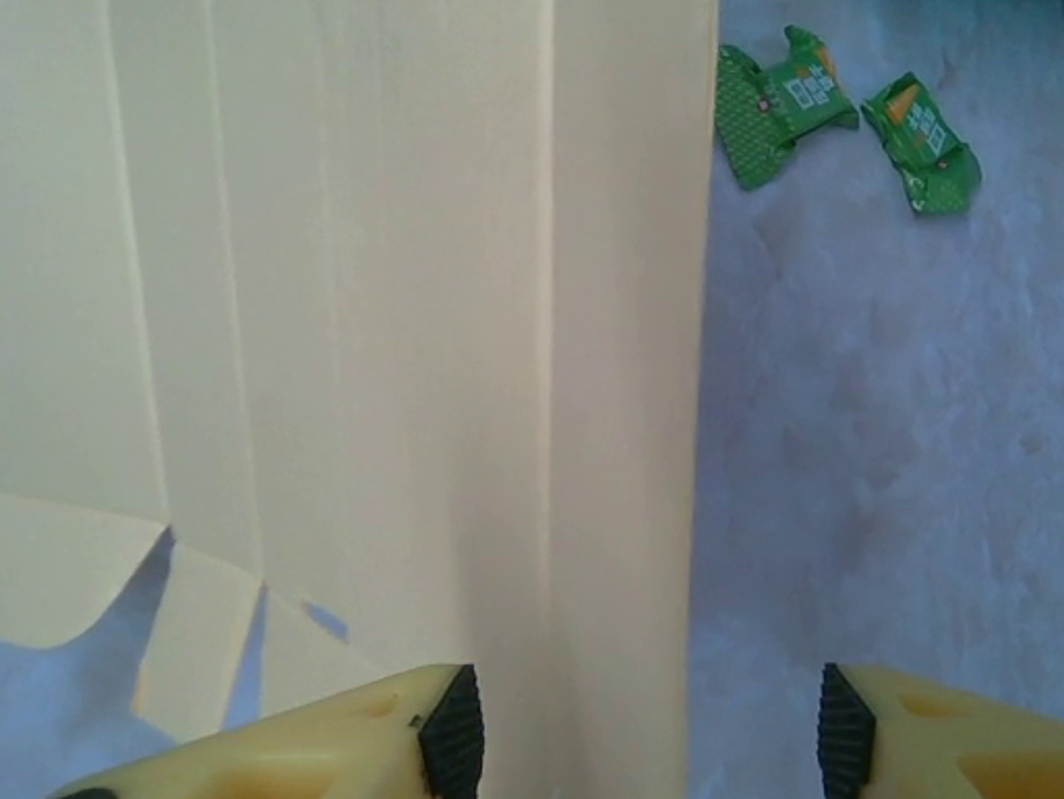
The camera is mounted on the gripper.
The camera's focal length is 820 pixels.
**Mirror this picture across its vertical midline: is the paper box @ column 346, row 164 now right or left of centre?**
right

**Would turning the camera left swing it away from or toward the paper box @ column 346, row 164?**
toward

